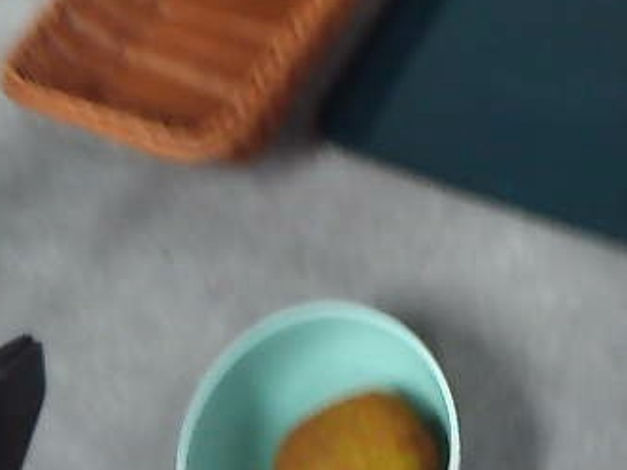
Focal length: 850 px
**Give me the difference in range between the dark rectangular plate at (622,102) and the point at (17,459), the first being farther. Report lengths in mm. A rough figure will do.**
307

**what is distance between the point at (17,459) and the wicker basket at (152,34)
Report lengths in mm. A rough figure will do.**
485

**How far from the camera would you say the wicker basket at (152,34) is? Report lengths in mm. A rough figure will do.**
571

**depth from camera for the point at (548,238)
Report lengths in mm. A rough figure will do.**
414

